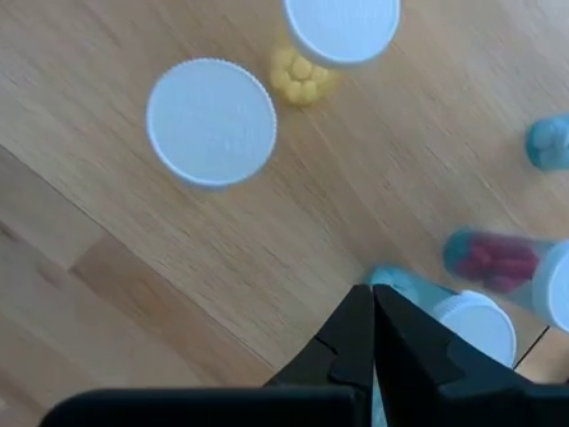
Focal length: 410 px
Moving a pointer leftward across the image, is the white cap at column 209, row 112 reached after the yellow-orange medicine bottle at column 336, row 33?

Yes.

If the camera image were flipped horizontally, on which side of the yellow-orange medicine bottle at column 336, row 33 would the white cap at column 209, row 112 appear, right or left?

Right.

